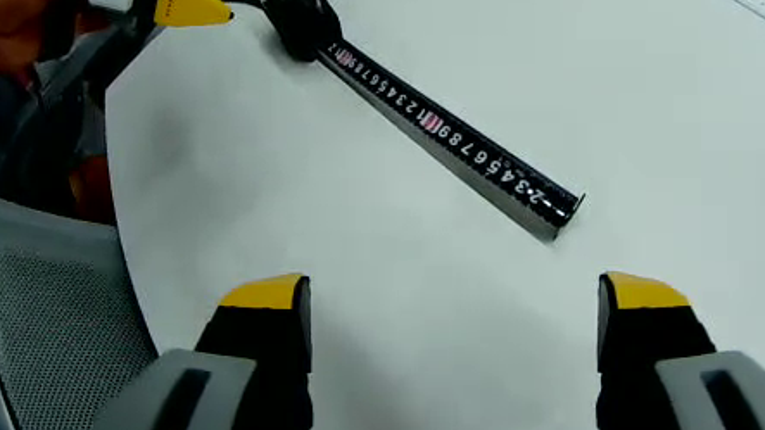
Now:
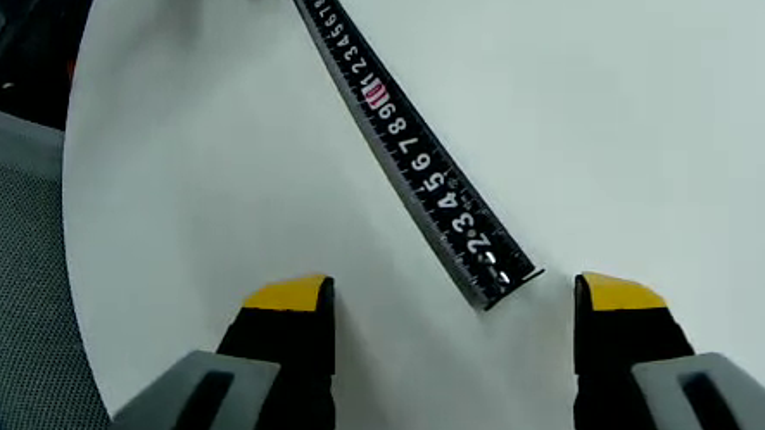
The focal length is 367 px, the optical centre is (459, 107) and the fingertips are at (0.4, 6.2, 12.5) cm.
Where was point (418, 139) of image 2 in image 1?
[475, 143]
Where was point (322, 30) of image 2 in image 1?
[369, 88]
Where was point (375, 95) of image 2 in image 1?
[432, 123]
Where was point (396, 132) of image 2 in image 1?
[456, 143]
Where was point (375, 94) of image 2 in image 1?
[431, 122]
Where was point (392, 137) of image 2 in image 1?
[456, 148]
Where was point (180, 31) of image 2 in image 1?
[215, 114]
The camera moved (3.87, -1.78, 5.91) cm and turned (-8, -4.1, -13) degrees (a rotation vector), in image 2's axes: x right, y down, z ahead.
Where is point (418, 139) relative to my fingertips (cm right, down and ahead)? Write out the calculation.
Same point in image 1: (475, 143)
Lens distortion: small
Without the rotation = (475, 143) rotated by (8, 4.1, 13) degrees = (498, 98)
Parallax in x = 498 - 418 = 80 px
Pixels from centre = 498 - 459 = 39 px
Depth = (focal length * move right - pixels from centre * move ahead) / parallax = (367 * 3.87 - 39 * 5.91) / 80 = (1420.29 - 230.49) / 80 = 1189.8 / 80 = 14.9 cm
Right of the camera = (x - centre x) * depth / focal length = (418 - 459) * 14.9 / 367 = -1.7 cm
Down from the camera = (y - centre y) * depth / focal length = (139 - 107) * 14.9 / 367 = 1.3 cm
Offset = (right, down, depth) - fingertips = (-1.7, 1.3, 14.9) - (0.4, 6.2, 12.5) = (-2.1, -4.9, 2.4) cm
Would the fingertips close on that exact spot? no
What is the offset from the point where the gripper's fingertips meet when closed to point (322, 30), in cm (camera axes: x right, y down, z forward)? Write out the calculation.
Same point in image 1: (369, 88)
Lens distortion: too large to triangulate
Depth by eye: about 19.3 cm
Right of the camera: about -7.7 cm
Down from the camera: about -4.3 cm
Offset = (right, down, depth) - fingertips = (-7.7, -4.3, 19.3) - (0.4, 6.2, 12.5) = (-8.1, -10.5, 6.8) cm
Would the fingertips close on that exact spot? no
